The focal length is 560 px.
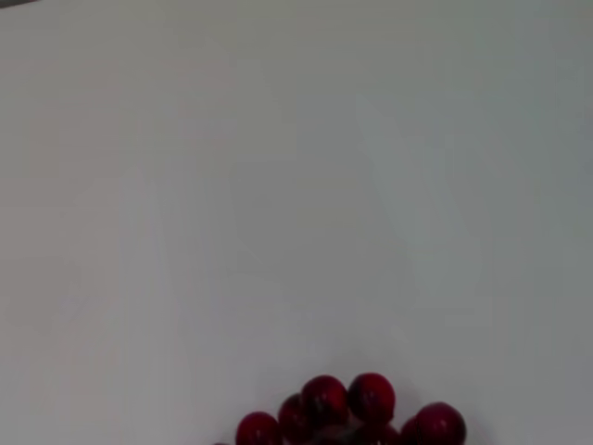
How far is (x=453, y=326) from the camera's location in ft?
0.877

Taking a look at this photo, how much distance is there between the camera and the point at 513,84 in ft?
1.138

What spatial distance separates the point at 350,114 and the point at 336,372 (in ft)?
0.529

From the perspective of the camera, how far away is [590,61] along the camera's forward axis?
1.154 ft

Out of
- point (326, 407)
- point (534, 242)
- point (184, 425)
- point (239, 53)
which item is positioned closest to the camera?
point (326, 407)

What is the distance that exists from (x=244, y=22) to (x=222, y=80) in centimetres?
5.6

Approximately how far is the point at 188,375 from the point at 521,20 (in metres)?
0.307

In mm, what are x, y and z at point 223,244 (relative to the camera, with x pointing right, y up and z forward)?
(-36, -10, 303)

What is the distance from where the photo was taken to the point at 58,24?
1.393 feet

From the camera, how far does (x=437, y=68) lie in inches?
14.19

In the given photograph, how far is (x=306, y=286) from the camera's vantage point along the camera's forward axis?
28.5 cm

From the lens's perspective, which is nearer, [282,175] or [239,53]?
[282,175]

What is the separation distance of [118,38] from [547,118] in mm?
292

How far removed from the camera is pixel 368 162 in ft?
1.065

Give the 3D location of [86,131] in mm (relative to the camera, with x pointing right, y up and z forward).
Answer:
(-130, 60, 362)

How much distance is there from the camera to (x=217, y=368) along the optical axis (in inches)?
10.47

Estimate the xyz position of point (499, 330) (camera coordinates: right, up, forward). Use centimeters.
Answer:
(9.7, -4.9, 26.4)

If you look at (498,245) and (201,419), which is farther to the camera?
(498,245)

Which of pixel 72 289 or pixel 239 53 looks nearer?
pixel 72 289

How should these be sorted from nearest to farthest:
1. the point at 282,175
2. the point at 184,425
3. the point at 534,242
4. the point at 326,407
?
the point at 326,407
the point at 184,425
the point at 534,242
the point at 282,175

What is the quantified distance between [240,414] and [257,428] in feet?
0.125

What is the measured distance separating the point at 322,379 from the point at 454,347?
0.226 ft

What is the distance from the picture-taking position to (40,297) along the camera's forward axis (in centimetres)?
29.6
